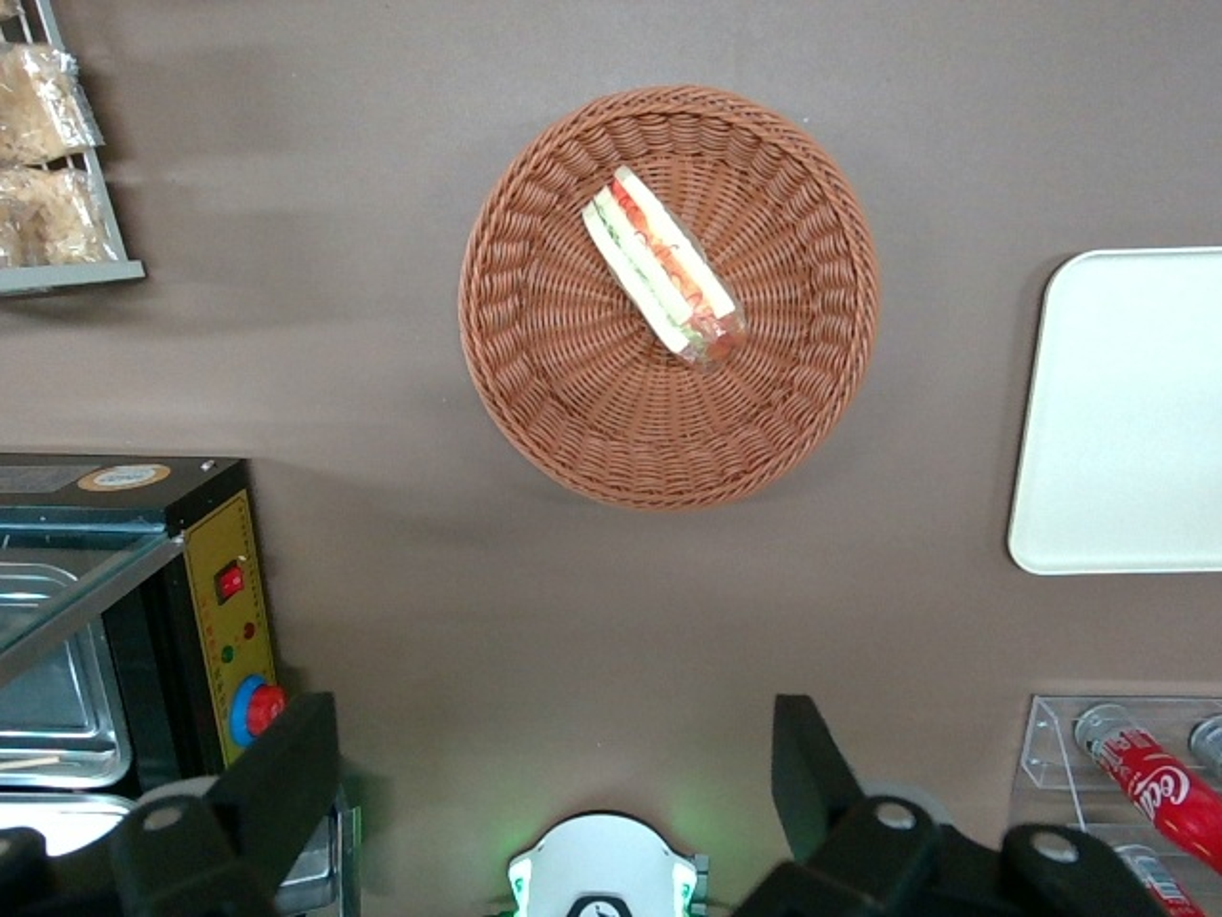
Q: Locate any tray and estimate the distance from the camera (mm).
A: (1125, 423), 588 millimeters
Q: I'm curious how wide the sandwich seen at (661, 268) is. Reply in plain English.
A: Looks like 51 millimeters.
